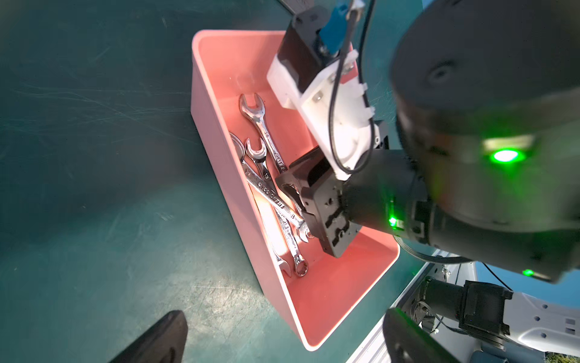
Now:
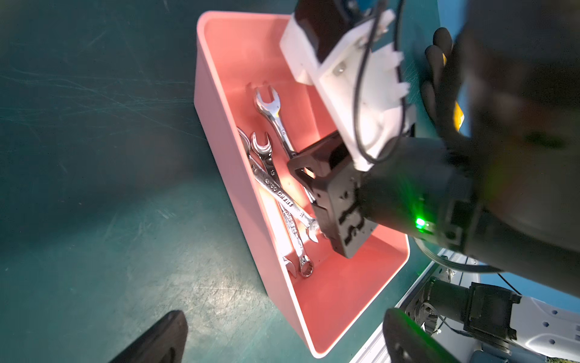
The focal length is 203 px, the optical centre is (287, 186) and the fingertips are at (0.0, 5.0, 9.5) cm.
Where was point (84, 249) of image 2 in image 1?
[87, 249]
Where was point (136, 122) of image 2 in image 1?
[136, 131]
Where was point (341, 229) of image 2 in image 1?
[329, 232]
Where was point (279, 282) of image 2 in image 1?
[272, 277]
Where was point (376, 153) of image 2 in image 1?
[353, 165]
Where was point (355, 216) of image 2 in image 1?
[341, 220]
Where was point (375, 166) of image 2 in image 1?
[352, 175]
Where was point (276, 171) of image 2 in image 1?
[270, 174]
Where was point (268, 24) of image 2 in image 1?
[258, 40]
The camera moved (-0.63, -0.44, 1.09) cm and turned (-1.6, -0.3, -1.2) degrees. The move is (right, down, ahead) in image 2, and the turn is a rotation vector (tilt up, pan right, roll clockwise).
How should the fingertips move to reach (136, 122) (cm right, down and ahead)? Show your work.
Same point in image 1: (136, 131)
Lens distortion: small
Without the rotation = (136, 131) rotated by (1.6, 0.3, 1.2) degrees = (138, 122)
Parallax in x = 138 - 136 = 2 px, too small to triangulate
Estimated depth ≈ 15.8 cm
Right of the camera ≈ -11.8 cm
Down from the camera ≈ -4.6 cm
Offset = (right, down, depth) - fingertips = (-11.8, -4.6, 15.8) - (0.0, 5.0, 9.5) = (-11.8, -9.6, 6.3) cm
Between the fingers? no
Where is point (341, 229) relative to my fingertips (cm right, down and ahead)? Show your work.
Same point in image 1: (329, 232)
Lens distortion: small
Without the rotation = (329, 232) rotated by (1.6, 0.3, 1.2) degrees = (329, 227)
Parallax in x = 329 - 341 = -12 px
Pixels from centre = 329 - 287 = 42 px
Depth = (focal length · move right - pixels from centre · move ahead) / parallax = (203 · (-0.63) - 42 · 1.09) / (-12) = (-127.89 - 45.78) / (-12) = -173.67 / (-12) = 14.5 cm
Right of the camera ≈ 3.9 cm
Down from the camera ≈ 2.9 cm
Offset = (right, down, depth) - fingertips = (3.9, 2.9, 14.5) - (0.0, 5.0, 9.5) = (3.9, -2.1, 5.0) cm
Between the fingers? no
